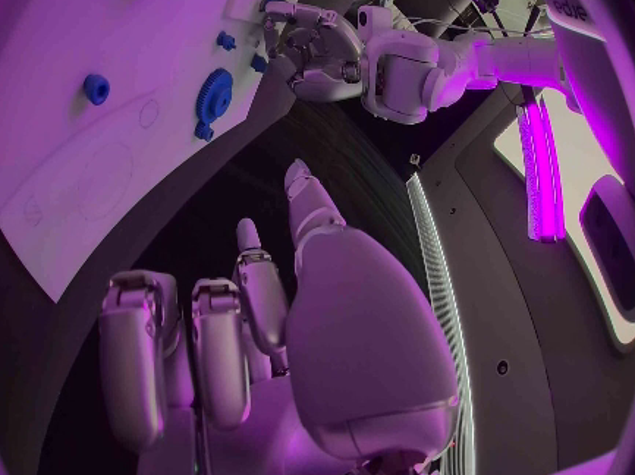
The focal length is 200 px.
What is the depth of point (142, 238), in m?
0.24
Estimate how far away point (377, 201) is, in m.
1.67
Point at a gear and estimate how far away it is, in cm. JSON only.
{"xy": [213, 100], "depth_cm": 19.8}
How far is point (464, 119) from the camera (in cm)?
203.7
